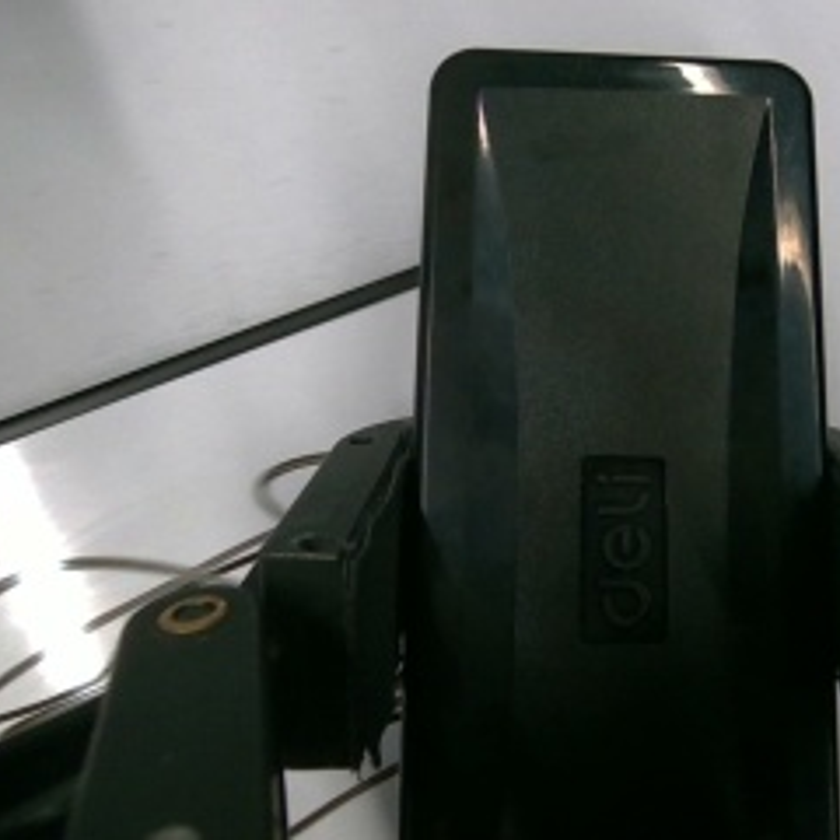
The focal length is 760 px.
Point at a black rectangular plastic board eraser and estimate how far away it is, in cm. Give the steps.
Location: (617, 656)
Opposite edges: (425, 446), (820, 446)
Size in the image = 820 - 425 = 395 px
Actual size: about 4.1 cm
Depth = focal length * actual size / size in the image = 760 * 4.1 / 395 = 7.9 cm
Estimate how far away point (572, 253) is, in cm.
8.1
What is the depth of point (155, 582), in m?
0.108
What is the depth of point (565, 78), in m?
0.083
